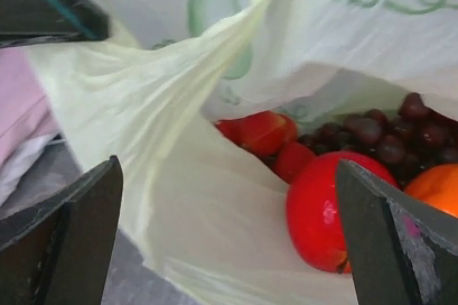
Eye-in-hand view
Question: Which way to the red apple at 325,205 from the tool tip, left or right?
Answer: To line up with the red apple at 325,205, the gripper must shift right.

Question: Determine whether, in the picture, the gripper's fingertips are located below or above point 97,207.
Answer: The gripper's fingertips appear above point 97,207 in the picture.

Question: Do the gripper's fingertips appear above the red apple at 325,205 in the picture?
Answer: Yes.

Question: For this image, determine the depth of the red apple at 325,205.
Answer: Judging by eye, the red apple at 325,205 is 26.8 cm from the camera.

